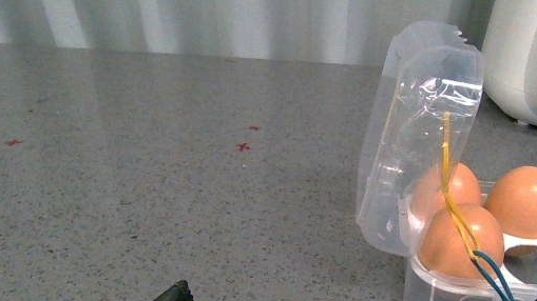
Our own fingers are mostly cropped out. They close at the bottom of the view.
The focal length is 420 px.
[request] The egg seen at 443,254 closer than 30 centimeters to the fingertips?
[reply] Yep.
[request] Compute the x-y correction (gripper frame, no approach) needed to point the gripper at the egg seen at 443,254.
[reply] Right: 4.9 centimeters, down: 5.4 centimeters.
